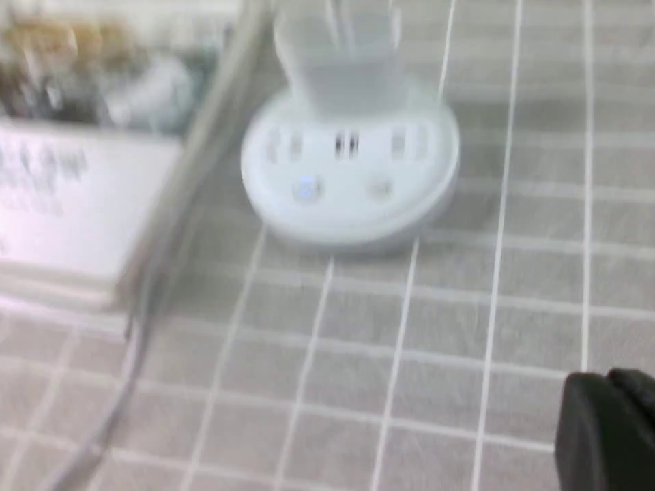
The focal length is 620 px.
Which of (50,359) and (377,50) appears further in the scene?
(50,359)

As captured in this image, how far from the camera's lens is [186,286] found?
38.0cm

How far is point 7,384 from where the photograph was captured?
37.0 cm

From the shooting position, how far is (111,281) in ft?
1.148

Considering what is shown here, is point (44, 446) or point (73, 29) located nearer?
point (44, 446)

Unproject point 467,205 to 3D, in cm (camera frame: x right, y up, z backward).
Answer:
(8.6, 2.5, -37.3)

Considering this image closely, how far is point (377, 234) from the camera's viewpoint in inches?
13.62

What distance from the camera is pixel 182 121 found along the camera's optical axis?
0.401 meters

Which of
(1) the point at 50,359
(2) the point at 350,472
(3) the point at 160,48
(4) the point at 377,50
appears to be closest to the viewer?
(2) the point at 350,472

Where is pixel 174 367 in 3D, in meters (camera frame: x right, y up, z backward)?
(-0.085, -0.069, -0.355)

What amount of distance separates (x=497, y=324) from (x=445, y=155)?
4.08 inches

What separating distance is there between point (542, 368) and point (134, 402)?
0.221 meters

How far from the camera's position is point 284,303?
1.192 ft

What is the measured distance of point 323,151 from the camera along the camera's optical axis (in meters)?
0.376

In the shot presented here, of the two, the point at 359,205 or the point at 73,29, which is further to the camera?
the point at 73,29

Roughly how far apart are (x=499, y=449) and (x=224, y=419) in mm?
145

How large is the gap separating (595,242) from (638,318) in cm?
5.0

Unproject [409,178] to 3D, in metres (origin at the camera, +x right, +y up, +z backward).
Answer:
(0.047, 0.039, -0.355)

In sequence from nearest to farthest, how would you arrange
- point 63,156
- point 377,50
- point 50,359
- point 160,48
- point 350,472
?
point 350,472 → point 377,50 → point 50,359 → point 63,156 → point 160,48

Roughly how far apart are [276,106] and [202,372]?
0.172m

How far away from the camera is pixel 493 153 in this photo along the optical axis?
15.32 inches

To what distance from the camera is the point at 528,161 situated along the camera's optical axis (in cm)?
38.1

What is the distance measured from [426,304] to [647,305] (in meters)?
0.119
